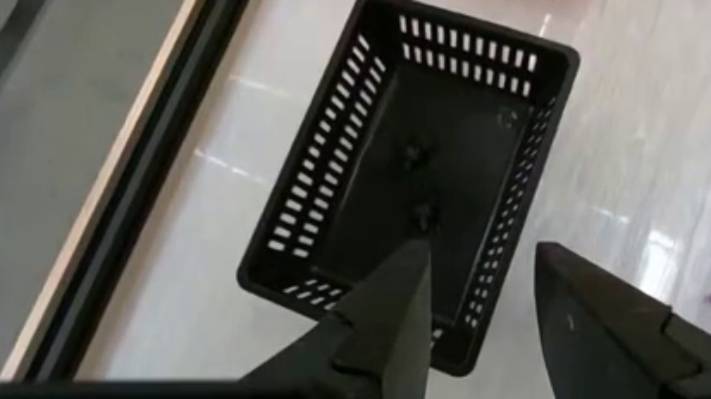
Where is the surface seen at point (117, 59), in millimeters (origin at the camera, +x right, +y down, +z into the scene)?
(-556, -335, 1389)

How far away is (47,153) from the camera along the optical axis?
138.1cm

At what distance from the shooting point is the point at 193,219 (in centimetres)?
33.5

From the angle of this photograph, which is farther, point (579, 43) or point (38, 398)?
point (579, 43)

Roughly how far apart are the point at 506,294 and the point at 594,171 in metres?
0.081

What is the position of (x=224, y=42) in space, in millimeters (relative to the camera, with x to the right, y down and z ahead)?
(-78, -96, 347)

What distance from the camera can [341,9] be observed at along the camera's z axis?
33.7cm

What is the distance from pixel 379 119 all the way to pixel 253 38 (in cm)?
9.9

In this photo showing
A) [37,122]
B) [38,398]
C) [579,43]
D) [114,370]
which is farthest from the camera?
[37,122]

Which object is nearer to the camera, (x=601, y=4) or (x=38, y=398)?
(x=38, y=398)

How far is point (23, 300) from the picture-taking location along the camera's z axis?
1318 mm

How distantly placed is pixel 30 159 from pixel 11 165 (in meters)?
0.048

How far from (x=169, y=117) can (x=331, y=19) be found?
0.359 ft

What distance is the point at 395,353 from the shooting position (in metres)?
0.065

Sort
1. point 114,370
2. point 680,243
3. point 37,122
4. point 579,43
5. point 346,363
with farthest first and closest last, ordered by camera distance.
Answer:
point 37,122
point 114,370
point 579,43
point 680,243
point 346,363

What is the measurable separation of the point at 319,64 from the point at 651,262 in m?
0.216

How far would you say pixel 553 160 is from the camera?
290 mm

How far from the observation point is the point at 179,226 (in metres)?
0.336

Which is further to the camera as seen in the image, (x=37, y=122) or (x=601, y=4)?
(x=37, y=122)

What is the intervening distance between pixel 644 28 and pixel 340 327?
295 millimetres

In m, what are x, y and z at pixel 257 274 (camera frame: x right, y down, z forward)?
(-0.043, 0.033, 0.263)

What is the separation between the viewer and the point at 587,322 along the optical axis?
0.244 feet

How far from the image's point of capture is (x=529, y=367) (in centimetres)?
27.6
